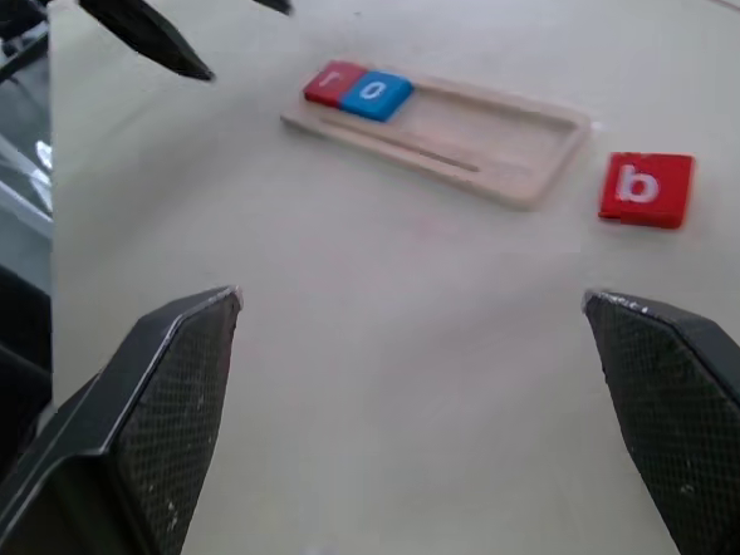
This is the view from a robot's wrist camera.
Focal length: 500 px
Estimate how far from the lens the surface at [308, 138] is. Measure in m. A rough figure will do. 0.28 m
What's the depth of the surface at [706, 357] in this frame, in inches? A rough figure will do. 3 in
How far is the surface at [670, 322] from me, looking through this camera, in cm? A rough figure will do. 7 cm
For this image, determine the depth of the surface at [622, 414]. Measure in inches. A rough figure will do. 3 in
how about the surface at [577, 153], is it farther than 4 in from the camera Yep
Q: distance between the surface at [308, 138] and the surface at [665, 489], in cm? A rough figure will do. 24 cm
